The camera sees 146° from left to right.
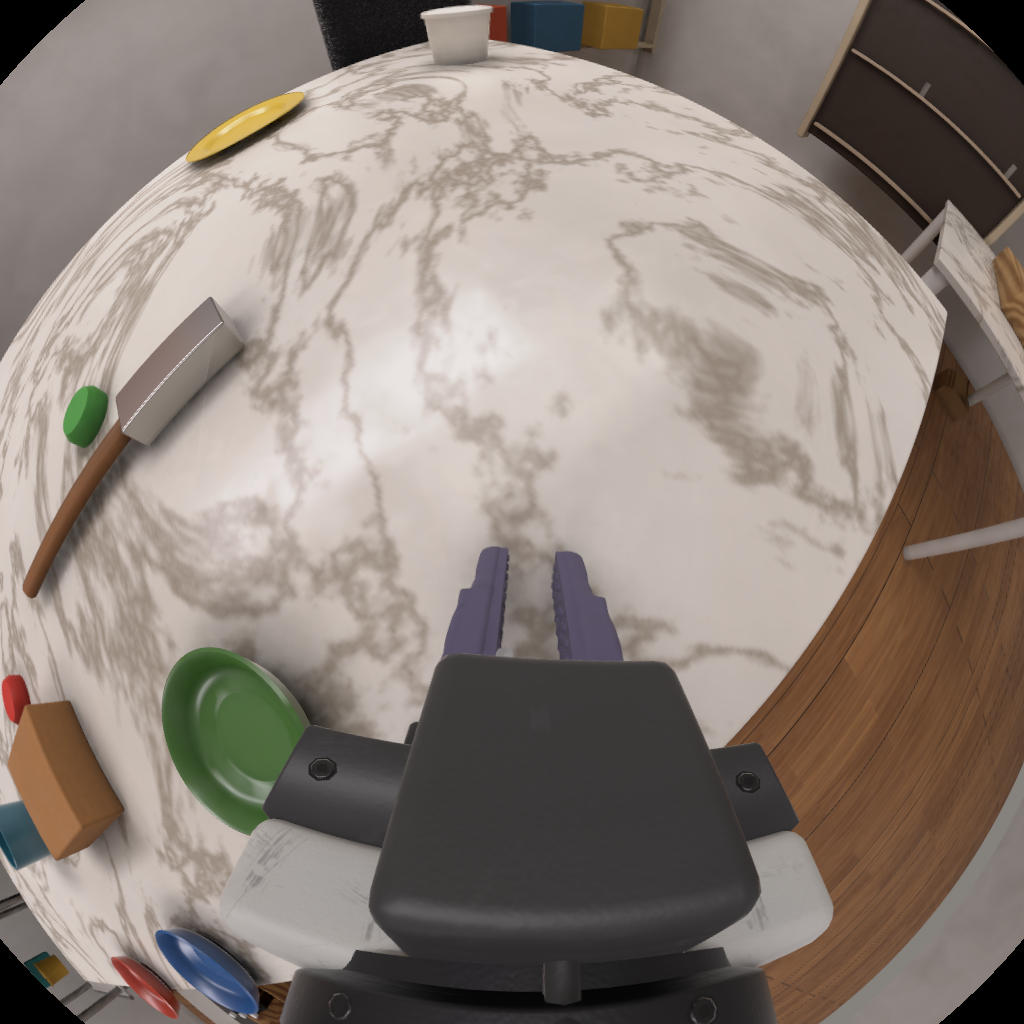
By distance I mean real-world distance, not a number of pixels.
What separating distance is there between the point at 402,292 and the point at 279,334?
8.4 cm

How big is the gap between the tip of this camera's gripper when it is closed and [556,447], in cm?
6.0

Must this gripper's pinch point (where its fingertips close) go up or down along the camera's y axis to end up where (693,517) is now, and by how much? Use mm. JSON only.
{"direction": "up", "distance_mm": 20}

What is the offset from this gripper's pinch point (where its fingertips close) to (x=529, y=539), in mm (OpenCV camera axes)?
(0, -11, 14)

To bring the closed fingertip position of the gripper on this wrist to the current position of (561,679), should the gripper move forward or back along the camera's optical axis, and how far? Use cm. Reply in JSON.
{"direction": "back", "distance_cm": 12.3}

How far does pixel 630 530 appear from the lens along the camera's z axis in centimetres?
18.1

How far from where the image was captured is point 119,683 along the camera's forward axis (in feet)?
0.53

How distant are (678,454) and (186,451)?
288 millimetres

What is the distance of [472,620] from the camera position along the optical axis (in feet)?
0.36

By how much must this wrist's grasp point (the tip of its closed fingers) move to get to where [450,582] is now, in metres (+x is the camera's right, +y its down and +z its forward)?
(-0.035, 0.008, 0.010)

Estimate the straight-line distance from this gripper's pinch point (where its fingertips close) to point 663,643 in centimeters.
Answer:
7.3

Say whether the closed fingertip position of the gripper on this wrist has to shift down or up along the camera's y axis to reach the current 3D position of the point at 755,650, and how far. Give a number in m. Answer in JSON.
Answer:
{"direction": "down", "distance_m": 0.047}

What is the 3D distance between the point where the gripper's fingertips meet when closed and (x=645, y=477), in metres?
0.07

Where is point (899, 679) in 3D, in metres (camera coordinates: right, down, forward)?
(1.549, 0.670, 0.967)

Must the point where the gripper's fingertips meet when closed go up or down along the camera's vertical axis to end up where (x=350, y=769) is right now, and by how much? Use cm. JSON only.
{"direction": "down", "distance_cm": 1.6}

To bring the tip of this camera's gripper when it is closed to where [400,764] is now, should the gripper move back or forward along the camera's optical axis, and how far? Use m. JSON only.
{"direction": "back", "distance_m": 0.115}

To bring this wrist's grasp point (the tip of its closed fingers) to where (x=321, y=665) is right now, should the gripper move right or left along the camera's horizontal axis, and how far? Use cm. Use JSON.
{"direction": "left", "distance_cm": 9.9}

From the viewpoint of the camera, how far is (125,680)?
16.1 cm

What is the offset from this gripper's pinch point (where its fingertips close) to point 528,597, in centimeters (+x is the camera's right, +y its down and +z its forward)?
(0.0, 1.5, 0.9)

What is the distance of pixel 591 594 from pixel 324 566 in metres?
0.13
